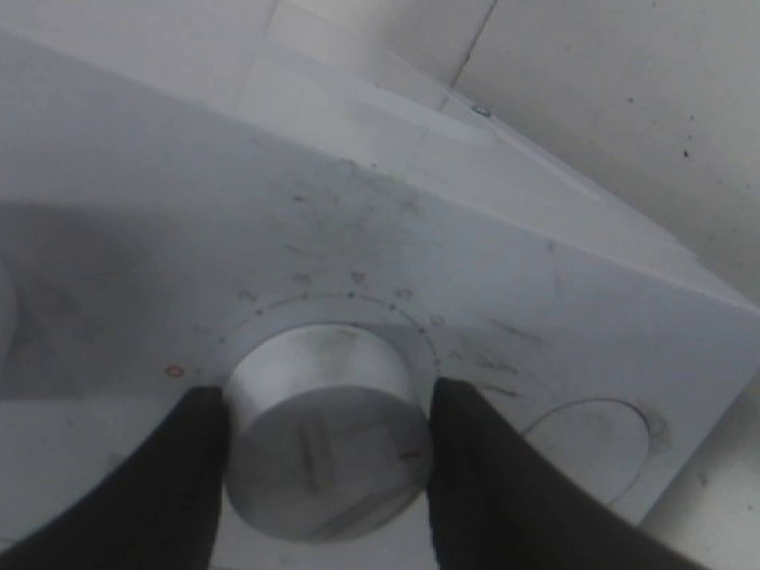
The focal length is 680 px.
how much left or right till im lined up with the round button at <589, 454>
The off-center distance of the round button at <589, 454> from the gripper centerline is 60 millimeters to the right.
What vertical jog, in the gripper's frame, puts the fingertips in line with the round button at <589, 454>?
The vertical component of the round button at <589, 454>'s offset from the gripper axis, in the wrist image, is 23 millimeters down.
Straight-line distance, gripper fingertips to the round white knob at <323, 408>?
The round white knob at <323, 408> is located 12 millimeters from the end effector's fingertips.
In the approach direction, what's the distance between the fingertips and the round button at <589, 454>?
Along the tool axis, the round button at <589, 454> sits beyond the tool tip by 24 millimeters.
